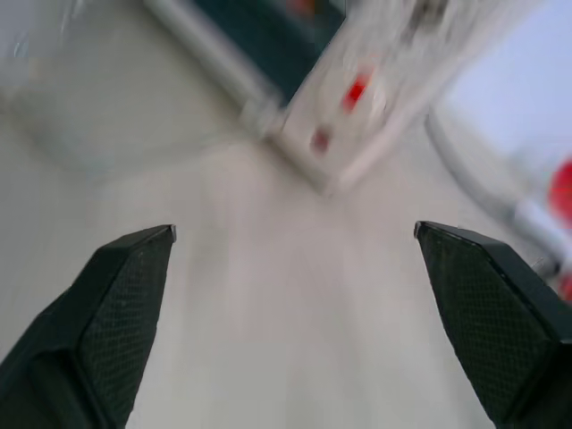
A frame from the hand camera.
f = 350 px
The distance between the lens and point [260, 203] is 24.7 centimeters.
In camera coordinates, point [445, 292] has a depth of 8.7 centimeters.
Looking through the camera, point [483, 342] is about 7.1 centimeters away.
In camera coordinates, point [508, 312] has a depth of 6.4 centimeters.
In this image, the depth of point [113, 399] is roughly 6.4 centimeters.
A string stretched from point [113, 399] to point [445, 292] would measure 7.7 centimeters.
The scene depth at point [93, 309] is 6.0 centimeters.
